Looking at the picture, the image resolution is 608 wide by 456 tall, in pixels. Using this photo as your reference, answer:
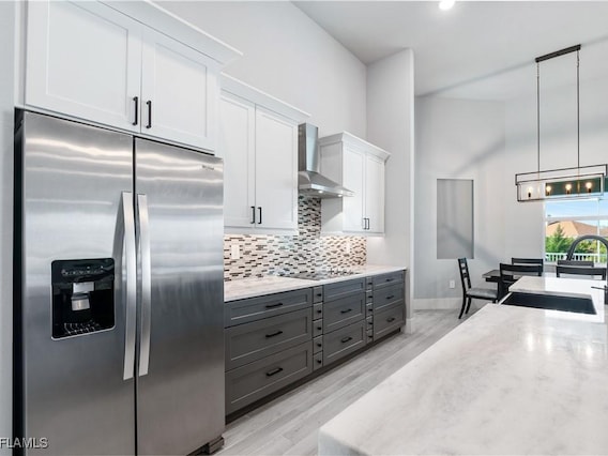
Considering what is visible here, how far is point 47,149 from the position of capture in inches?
52.4

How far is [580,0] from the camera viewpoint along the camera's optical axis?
325cm

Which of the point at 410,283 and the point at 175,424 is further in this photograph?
the point at 410,283

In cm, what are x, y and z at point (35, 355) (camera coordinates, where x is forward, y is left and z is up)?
(129, 106, -51)

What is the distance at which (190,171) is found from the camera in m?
1.80

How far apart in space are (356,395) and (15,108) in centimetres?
278

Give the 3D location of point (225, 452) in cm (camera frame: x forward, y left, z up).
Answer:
(192, 47, -136)

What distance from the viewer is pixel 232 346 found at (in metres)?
2.14

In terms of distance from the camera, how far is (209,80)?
1974mm

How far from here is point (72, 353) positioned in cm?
137

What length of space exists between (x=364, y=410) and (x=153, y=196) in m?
1.46

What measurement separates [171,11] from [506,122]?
5.74 m

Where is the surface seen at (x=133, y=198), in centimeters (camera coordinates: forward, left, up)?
(156, 83, 14)

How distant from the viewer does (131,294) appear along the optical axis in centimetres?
151

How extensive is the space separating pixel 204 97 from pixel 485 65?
4.61m

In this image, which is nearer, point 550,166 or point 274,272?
point 274,272

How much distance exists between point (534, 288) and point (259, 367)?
201 cm

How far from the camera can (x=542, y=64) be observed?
14.8ft

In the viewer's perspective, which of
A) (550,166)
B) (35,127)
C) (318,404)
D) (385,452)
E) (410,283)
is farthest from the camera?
(550,166)

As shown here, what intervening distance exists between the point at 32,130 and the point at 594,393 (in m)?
1.99

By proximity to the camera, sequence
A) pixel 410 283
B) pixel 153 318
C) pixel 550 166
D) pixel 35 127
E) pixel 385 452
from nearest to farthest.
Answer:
pixel 385 452, pixel 35 127, pixel 153 318, pixel 410 283, pixel 550 166

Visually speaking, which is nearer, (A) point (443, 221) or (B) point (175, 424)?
(B) point (175, 424)

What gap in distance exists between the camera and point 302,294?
8.70 ft
